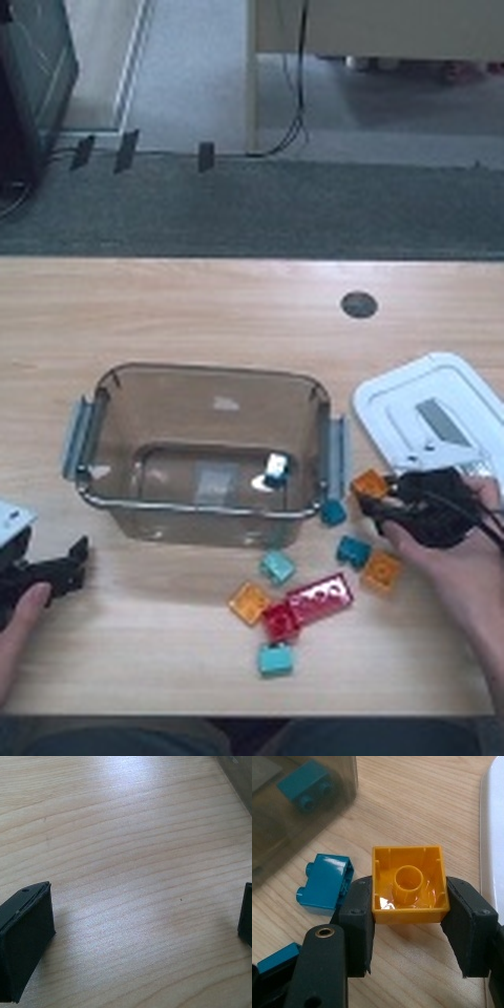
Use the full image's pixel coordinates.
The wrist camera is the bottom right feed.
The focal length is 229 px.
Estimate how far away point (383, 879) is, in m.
0.108
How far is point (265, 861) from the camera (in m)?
0.128
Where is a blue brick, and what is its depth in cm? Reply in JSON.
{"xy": [325, 883], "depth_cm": 12.1}
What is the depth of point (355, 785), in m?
0.154
